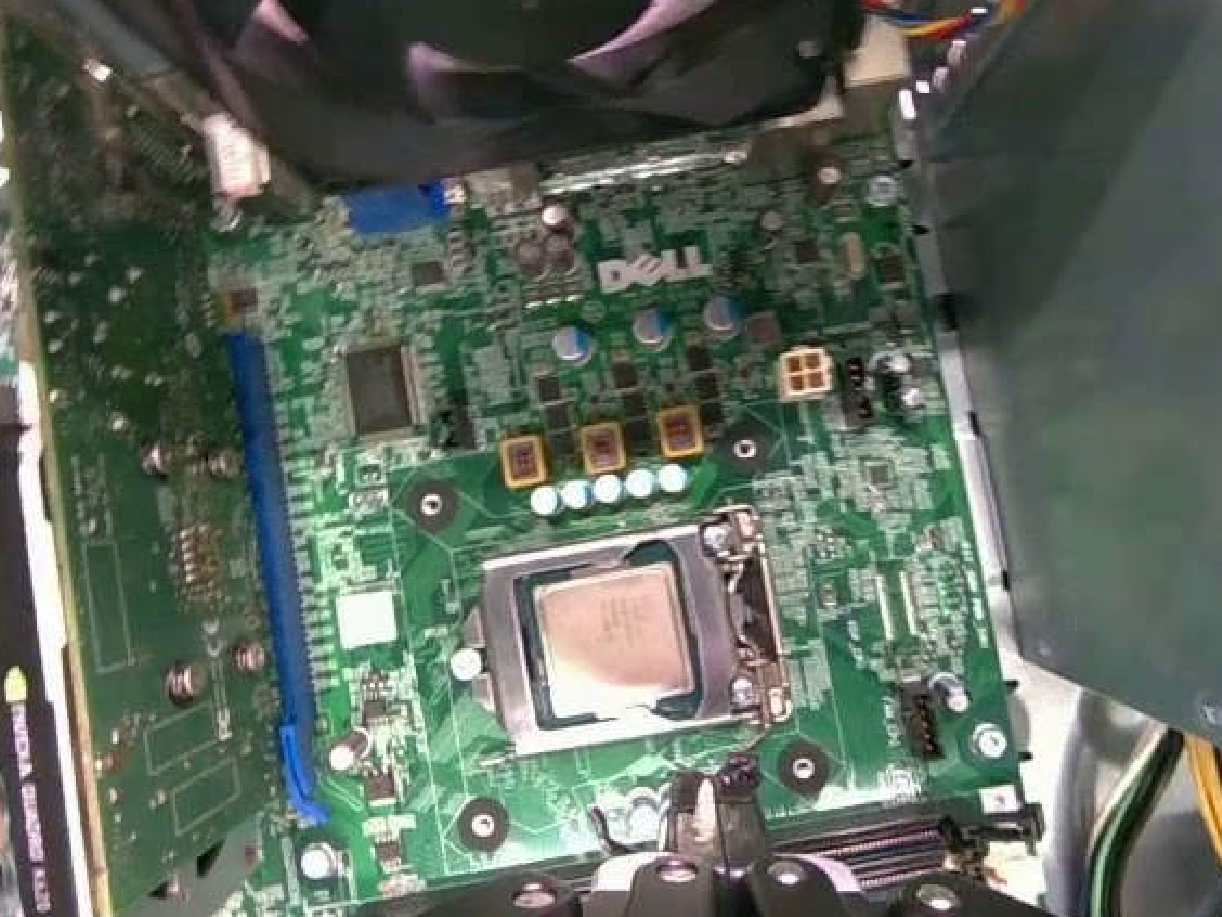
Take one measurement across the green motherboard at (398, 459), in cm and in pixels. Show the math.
Real size ≈ 17.9 cm
Opposite edges: (54, 502), (944, 393)
Size in the image = sqrt((944 - 54)^2 + (502 - 393)^2) = 897 px
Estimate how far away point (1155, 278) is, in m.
0.130
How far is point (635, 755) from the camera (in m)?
0.200
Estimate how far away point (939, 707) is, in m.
0.198
